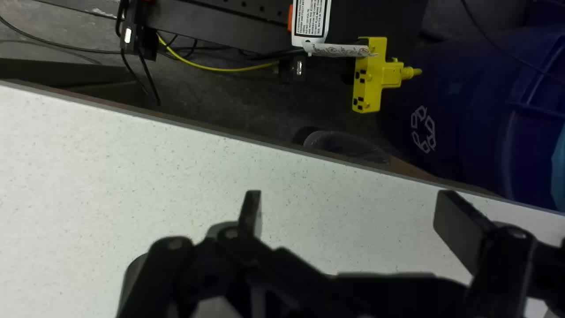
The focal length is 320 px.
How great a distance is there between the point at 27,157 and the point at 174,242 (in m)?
0.325

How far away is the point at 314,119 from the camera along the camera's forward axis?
1226 millimetres

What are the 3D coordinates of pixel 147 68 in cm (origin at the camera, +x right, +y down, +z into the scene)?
(-45.9, -30.7, 109.2)

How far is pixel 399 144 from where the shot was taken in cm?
114.8

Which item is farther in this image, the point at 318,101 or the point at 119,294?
the point at 318,101

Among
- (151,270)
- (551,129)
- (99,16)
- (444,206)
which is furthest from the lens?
(99,16)

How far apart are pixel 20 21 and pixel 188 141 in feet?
3.475

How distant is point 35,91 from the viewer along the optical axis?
0.326 metres

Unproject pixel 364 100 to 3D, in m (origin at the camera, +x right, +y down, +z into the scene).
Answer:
(0.118, -0.087, 0.471)

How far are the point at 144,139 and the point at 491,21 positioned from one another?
139.1 cm

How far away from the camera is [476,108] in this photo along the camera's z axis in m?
0.719

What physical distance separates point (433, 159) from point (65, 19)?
121.7 cm

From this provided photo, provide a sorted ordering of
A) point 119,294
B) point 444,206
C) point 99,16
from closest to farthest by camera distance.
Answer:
point 444,206, point 119,294, point 99,16

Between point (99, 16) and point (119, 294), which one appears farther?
point (99, 16)

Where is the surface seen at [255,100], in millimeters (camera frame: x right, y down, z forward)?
(-103, -216, 1170)

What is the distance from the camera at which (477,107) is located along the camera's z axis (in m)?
0.713

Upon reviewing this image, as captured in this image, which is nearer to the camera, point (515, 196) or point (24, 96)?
point (24, 96)

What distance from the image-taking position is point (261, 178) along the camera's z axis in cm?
38.3

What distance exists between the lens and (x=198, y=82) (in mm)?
1127

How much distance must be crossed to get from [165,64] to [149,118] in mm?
840

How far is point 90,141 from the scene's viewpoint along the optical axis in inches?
13.45

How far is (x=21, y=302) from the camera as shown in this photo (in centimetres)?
37.4

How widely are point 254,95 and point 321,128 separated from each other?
0.281m
